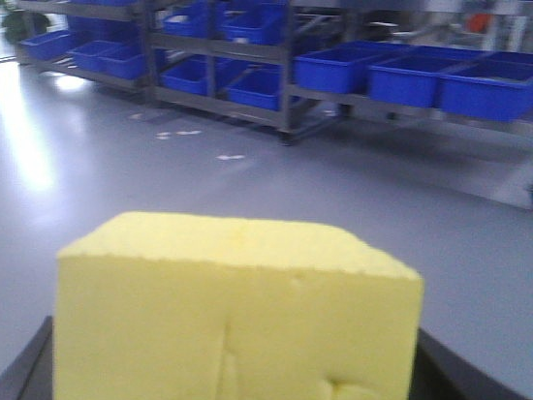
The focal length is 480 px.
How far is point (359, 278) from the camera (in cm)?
7.7
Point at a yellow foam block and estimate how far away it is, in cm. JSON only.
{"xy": [237, 328], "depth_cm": 7.8}
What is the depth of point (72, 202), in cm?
246.5
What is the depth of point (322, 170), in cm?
273.0
